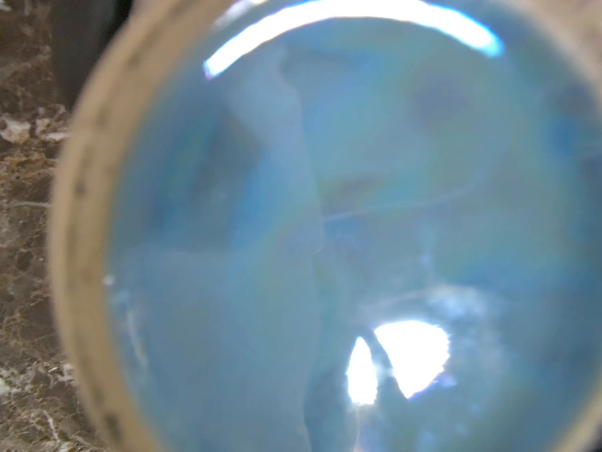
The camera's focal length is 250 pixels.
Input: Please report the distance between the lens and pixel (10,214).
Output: About 4.7 inches from the camera.
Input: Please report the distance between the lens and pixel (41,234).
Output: About 4.9 inches from the camera.
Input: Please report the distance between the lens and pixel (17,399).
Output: About 5.0 inches from the camera.
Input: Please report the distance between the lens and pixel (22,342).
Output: About 5.0 inches from the camera.
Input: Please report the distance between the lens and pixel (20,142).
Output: About 4.7 inches from the camera.
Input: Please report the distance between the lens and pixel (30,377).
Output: About 5.0 inches from the camera.
